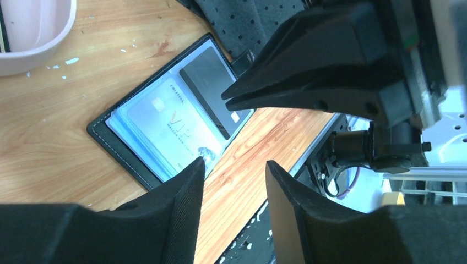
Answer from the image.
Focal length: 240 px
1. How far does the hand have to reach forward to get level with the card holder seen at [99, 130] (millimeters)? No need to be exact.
25
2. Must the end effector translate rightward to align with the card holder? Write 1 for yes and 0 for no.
0
